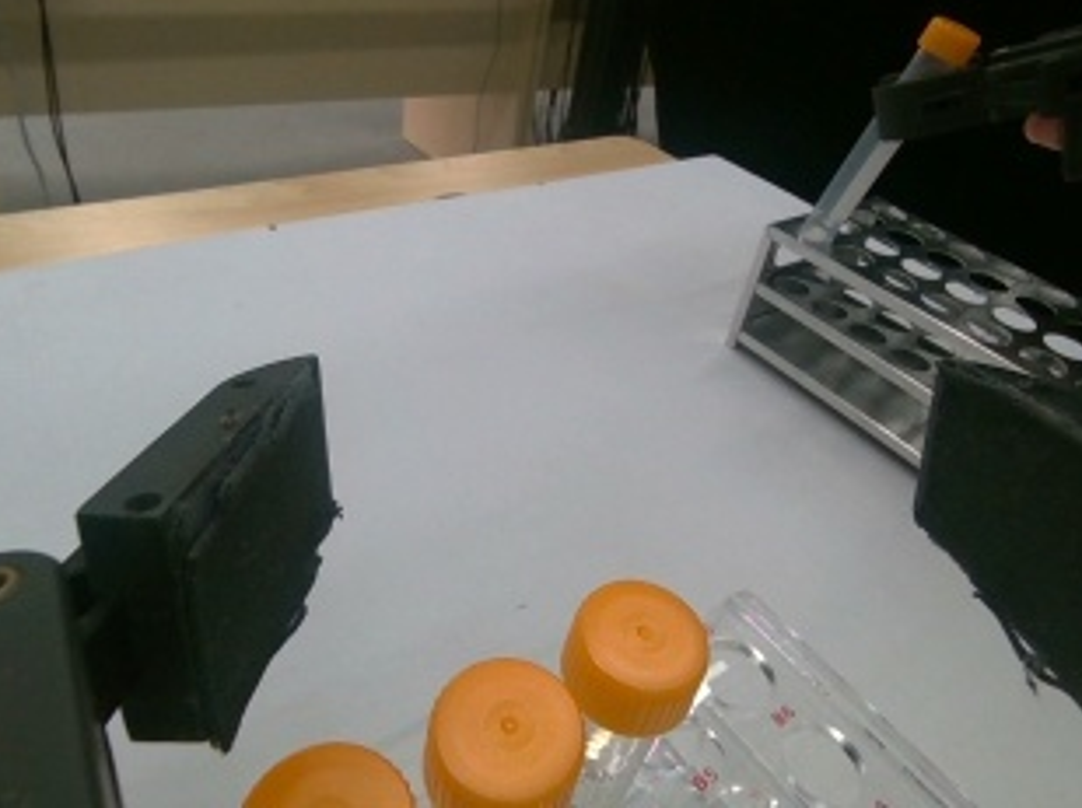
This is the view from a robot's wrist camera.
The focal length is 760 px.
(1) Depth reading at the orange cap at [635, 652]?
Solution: around 11.0 cm
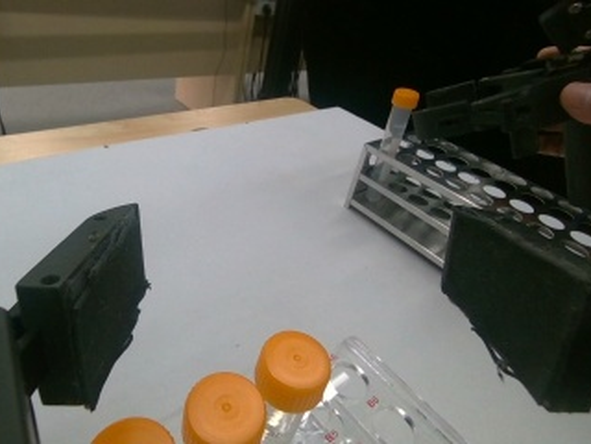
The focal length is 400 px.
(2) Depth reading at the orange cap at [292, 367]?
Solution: around 11.2 cm
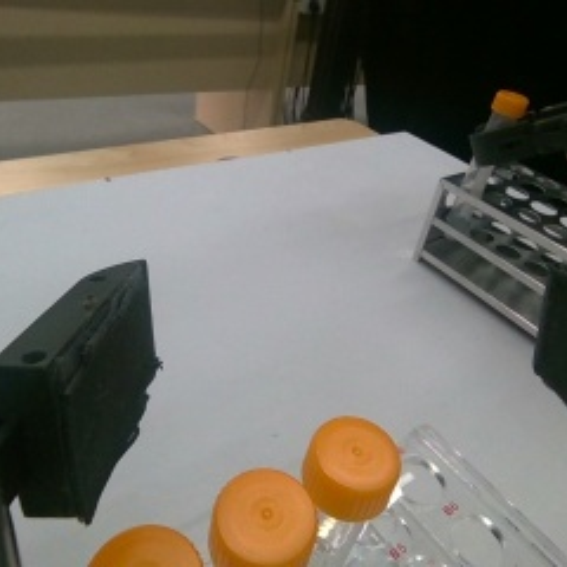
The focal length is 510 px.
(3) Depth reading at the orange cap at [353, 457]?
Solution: around 11.2 cm
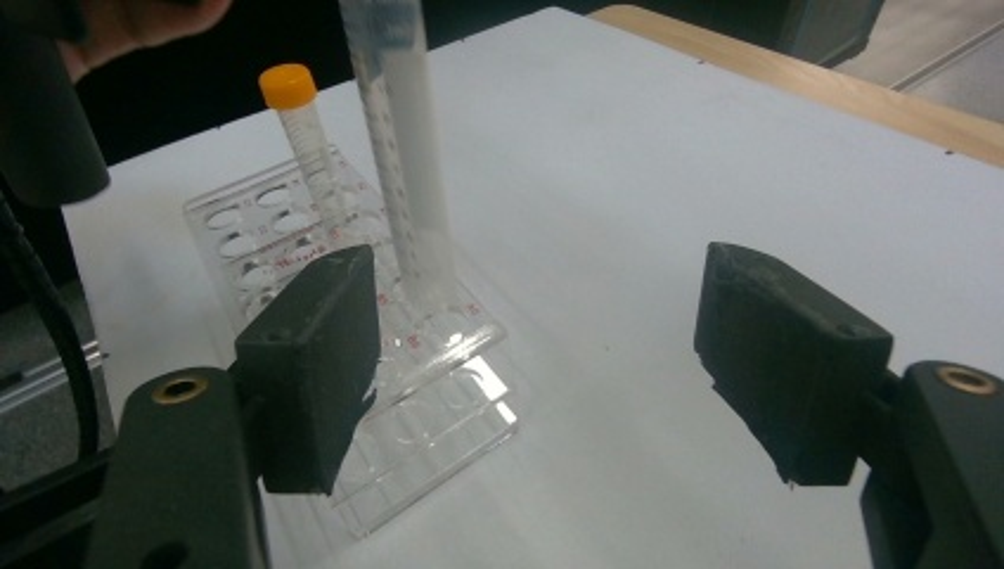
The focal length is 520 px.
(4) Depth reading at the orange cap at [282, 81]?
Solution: around 20.9 cm
